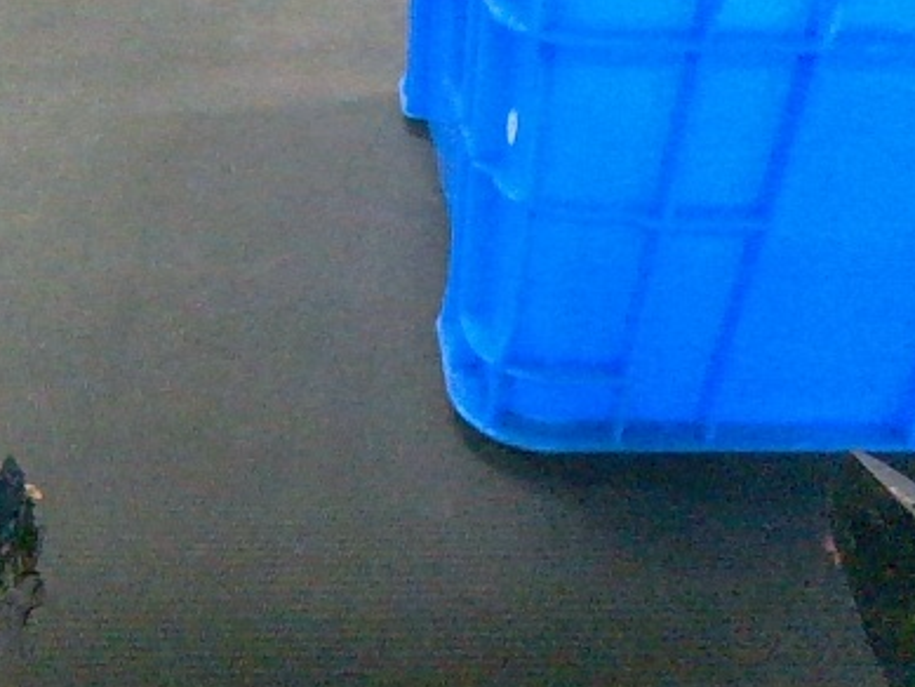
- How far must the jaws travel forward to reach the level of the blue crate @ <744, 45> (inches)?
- approx. 5.8 in
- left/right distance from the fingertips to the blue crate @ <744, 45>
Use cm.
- 8.5 cm to the right
